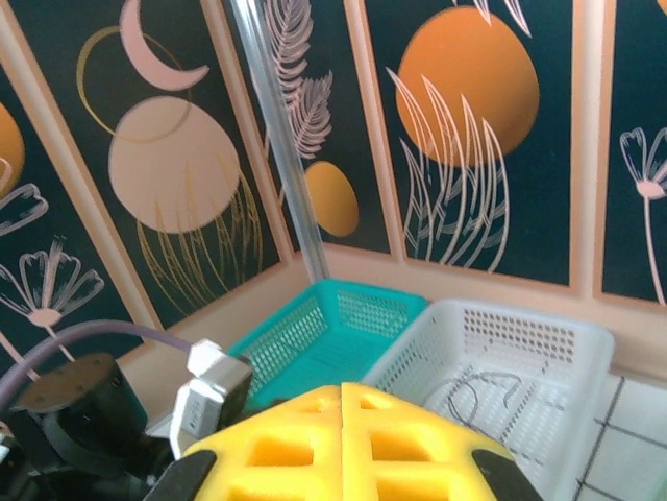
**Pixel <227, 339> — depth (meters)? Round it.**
0.92 meters

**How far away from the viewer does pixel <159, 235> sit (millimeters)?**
786 millimeters

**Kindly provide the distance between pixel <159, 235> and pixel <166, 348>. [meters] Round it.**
0.23 meters

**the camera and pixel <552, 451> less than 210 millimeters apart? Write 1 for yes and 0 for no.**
0

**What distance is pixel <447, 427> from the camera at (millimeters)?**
70 millimeters

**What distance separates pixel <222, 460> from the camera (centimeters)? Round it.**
6 centimeters

